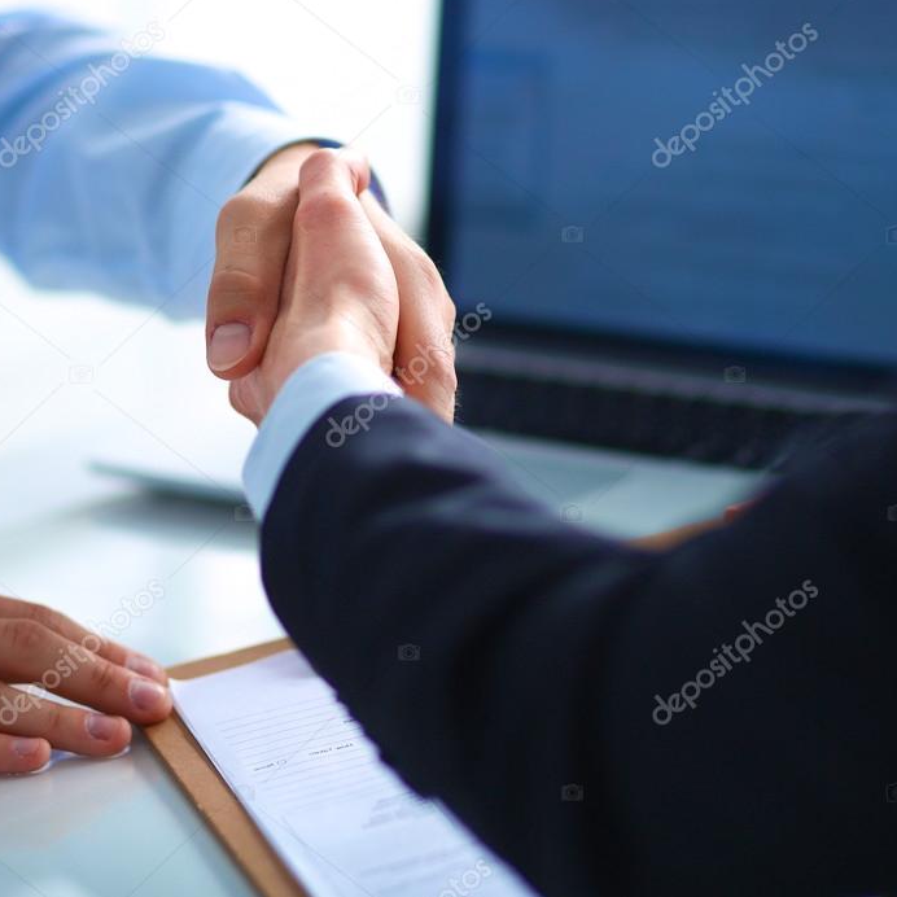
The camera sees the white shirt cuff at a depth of 726 mm.
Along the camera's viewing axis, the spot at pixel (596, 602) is 647 mm out.
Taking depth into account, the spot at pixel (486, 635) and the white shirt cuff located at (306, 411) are 124 mm apart.
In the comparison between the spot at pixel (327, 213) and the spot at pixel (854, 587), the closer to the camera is the spot at pixel (854, 587).
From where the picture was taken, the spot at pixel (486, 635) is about 661 mm away.
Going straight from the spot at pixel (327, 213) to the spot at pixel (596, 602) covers 370 mm.
